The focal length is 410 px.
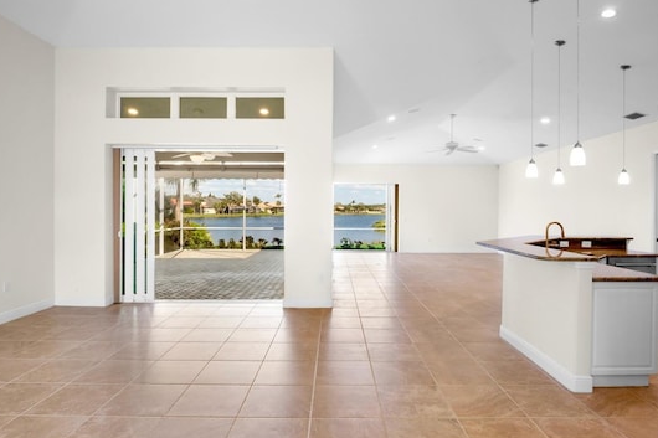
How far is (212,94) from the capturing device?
5.49m

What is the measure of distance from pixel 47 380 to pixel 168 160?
895 centimetres

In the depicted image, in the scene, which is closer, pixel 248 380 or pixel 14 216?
pixel 248 380

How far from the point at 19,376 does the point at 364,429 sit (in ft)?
8.82

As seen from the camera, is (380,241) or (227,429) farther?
(380,241)

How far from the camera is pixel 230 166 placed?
12.3 meters

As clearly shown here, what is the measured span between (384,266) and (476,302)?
408cm

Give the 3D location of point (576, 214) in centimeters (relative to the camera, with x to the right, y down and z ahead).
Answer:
(562, -12, 917)

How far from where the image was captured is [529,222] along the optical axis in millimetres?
11017

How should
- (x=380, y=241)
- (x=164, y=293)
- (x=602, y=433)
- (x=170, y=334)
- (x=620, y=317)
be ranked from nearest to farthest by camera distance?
(x=602, y=433), (x=620, y=317), (x=170, y=334), (x=164, y=293), (x=380, y=241)

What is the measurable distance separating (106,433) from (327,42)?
4.63 metres

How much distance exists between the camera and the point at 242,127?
5.38 metres

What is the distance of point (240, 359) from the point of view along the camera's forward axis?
3.55 meters

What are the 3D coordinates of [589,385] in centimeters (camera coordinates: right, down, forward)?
(184, 118, 286)

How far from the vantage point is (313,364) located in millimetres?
3419

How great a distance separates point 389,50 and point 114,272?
15.7ft

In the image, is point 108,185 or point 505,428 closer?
point 505,428

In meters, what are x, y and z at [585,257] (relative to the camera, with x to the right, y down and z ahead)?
(1.84, 0.27, 2.89)

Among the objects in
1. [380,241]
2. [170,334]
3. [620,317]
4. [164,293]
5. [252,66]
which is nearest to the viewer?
[620,317]

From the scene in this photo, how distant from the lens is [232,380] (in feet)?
10.2

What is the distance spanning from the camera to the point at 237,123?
17.7ft

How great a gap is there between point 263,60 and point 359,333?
11.8 feet

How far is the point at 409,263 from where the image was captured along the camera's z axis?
1021 cm
